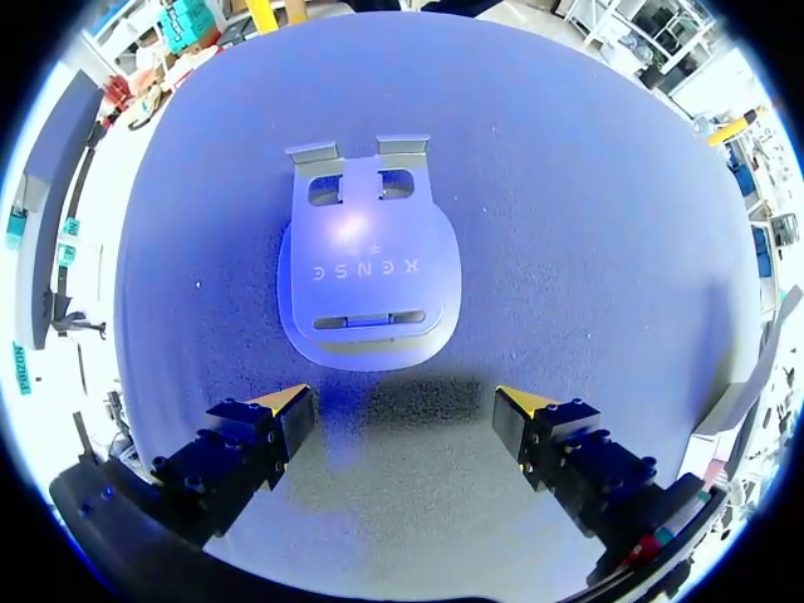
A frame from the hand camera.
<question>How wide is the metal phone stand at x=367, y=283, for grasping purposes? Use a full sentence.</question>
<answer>Width-wise, the metal phone stand at x=367, y=283 comes in at 83 millimetres.</answer>
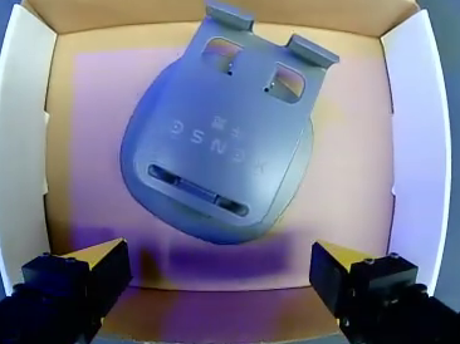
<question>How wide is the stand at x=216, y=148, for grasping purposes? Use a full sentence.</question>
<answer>Width-wise, the stand at x=216, y=148 comes in at 79 millimetres.</answer>
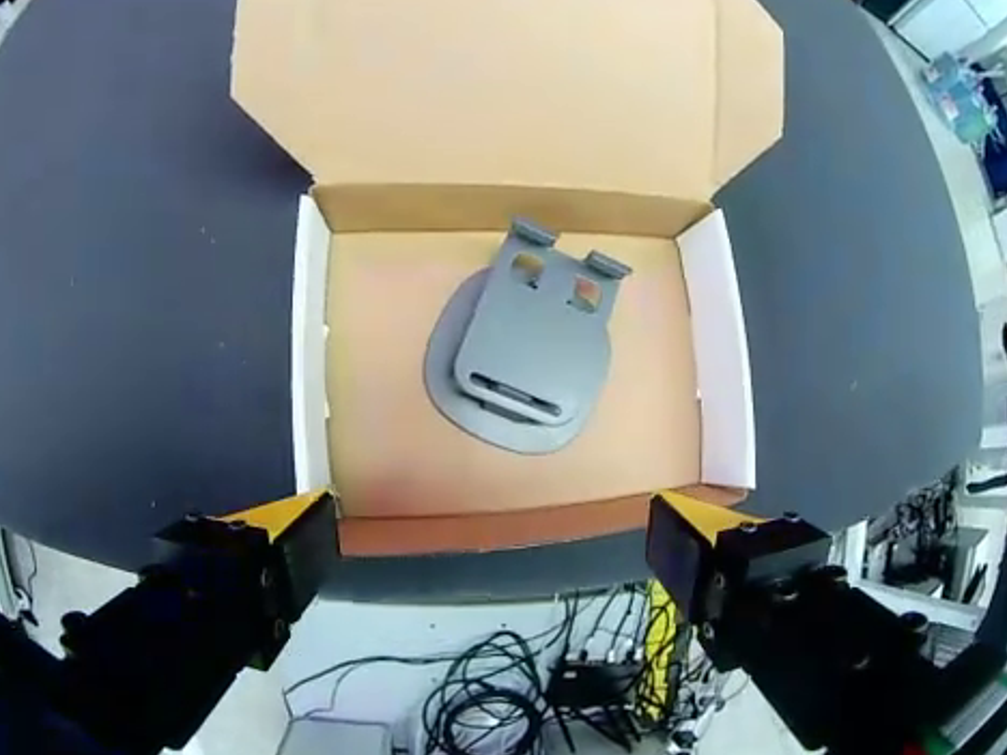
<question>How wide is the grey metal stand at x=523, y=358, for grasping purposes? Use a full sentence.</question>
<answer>Width-wise, the grey metal stand at x=523, y=358 comes in at 80 millimetres.</answer>
